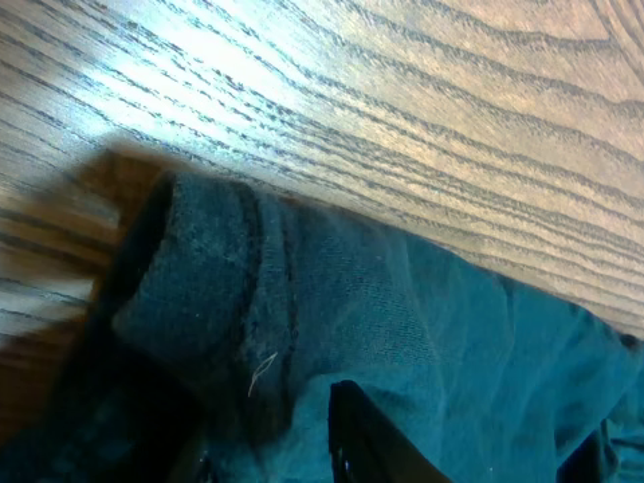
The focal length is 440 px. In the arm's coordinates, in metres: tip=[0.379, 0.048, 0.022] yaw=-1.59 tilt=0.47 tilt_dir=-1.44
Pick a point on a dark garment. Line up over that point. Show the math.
Dark garment: pixel (282, 297)
Where the gripper would land: (255, 369)
Error right in the picture ≈ 0.009 m
Error up in the picture ≈ 0.016 m
Picture right, in the arm's axes = (cos(yaw), sin(yaw)) = (cos(-1.59), sin(-1.59)) = (-0.019, -1.000)
Picture up, in the arm's axes = (-sin(yaw), cos(yaw)) = (1.000, -0.019)
Move = error right × picture right + error up × picture up = 0.009 × (-0.019, -1.000) + 0.016 × (1.000, -0.019) = (0.016, -0.009) m
Target = tip + move = (0.379, 0.048) + (0.016, -0.009) = (0.395, 0.039) m
Distance to move = √(0.016² + (-0.009)²) = 0.018 m
Already lined up (within 0.02 m)? 0.018 < 0.02, so yes
